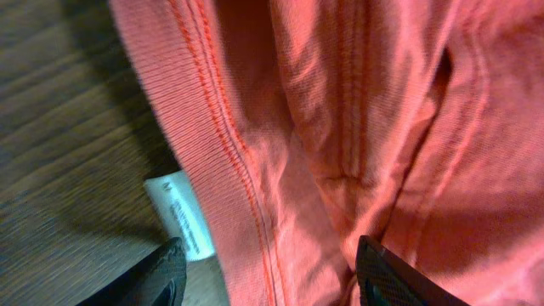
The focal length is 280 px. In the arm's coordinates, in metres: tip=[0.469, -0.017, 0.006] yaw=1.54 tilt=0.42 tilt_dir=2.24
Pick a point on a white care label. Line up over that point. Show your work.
White care label: pixel (168, 188)
Spot straight below the gripper: (261, 237)
Offset right in the picture ~ -0.032 m
Offset up in the picture ~ 0.021 m
Picture right, in the arm's axes = (cos(yaw), sin(yaw)) = (cos(1.54), sin(1.54)) = (0.031, 1.000)
Picture up, in the arm's axes = (-sin(yaw), cos(yaw)) = (-1.000, 0.031)
Move = offset right * picture right + offset up * picture up = -0.032 * (0.031, 1.000) + 0.021 * (-1.000, 0.031) = (-0.022, -0.031) m
New position = tip + move = (0.469, -0.017) + (-0.022, -0.031) = (0.447, -0.048) m
Length of the move = sqrt((-0.022)**2 + (-0.031)**2) = 0.038 m
Lined up already (within 0.02 m)? 0.038 >= 0.02, so no
